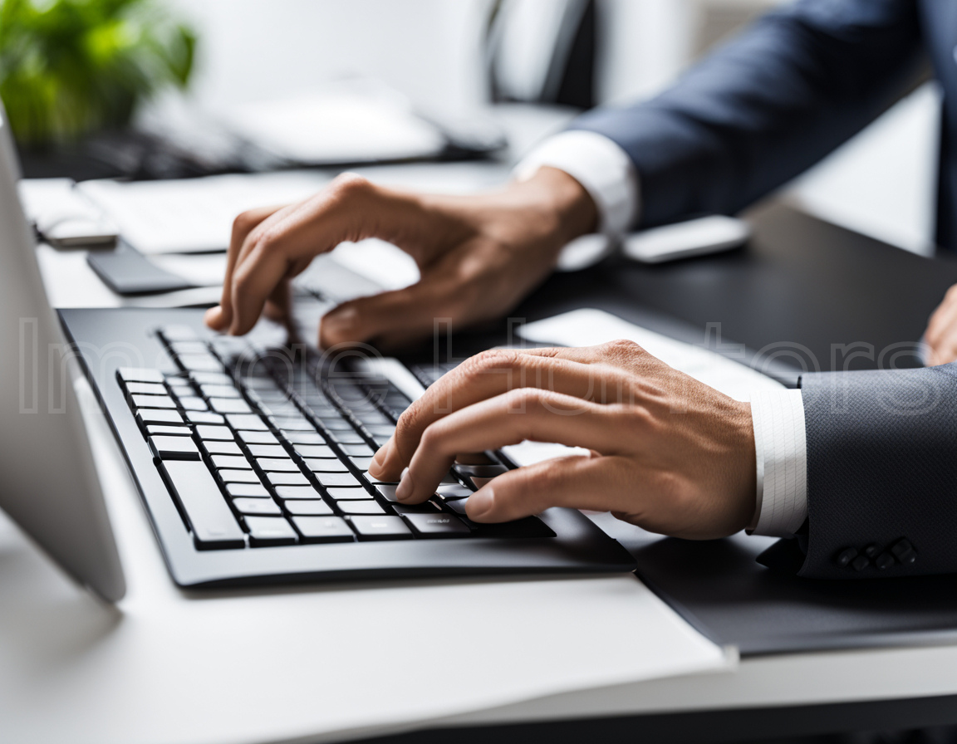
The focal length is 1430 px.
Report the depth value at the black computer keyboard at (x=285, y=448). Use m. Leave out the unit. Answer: 0.765
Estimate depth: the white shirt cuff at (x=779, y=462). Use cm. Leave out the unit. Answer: 72.8
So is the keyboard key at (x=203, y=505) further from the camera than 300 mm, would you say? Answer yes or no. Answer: yes
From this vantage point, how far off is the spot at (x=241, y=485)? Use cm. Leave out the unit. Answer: 71.2
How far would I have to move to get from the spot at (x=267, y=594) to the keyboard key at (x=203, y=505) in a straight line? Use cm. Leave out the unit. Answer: 6.5
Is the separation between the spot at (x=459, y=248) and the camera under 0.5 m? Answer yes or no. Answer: no
